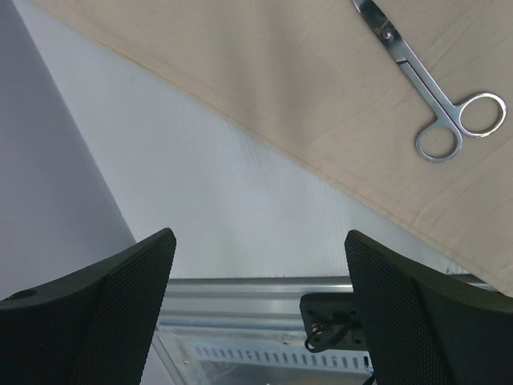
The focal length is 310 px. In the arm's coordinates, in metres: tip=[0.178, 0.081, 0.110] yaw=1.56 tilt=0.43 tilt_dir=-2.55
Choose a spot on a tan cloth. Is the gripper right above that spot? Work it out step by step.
Tan cloth: at (298, 71)
Spot straight below the gripper: (294, 160)
Gap right in the picture ~ -0.001 m
Gap up in the picture ~ 0.062 m
Picture right, in the arm's axes = (cos(yaw), sin(yaw)) = (cos(1.56), sin(1.56)) = (0.011, 1.000)
Picture up, in the arm's axes = (-sin(yaw), cos(yaw)) = (-1.000, 0.011)
Move = gap right * picture right + gap up * picture up = -0.001 * (0.011, 1.000) + 0.062 * (-1.000, 0.011) = (-0.062, 0.000) m
Goal = tip + move = (0.178, 0.081) + (-0.062, 0.000) = (0.116, 0.081) m
Distance to move = sqrt((-0.062)**2 + 0.000**2) = 0.062 m
Lined up (within 0.02 m)? 0.062 >= 0.02, so no
